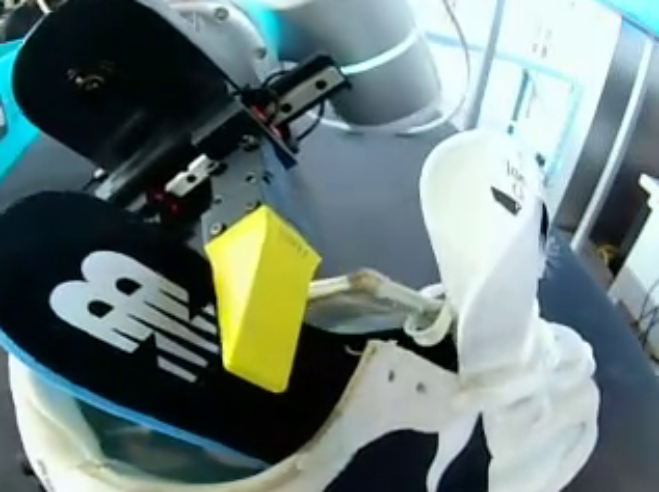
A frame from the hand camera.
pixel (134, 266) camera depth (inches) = 3.8
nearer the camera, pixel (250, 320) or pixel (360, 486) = pixel (250, 320)
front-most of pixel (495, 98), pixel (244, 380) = pixel (244, 380)
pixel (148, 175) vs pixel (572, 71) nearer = pixel (148, 175)
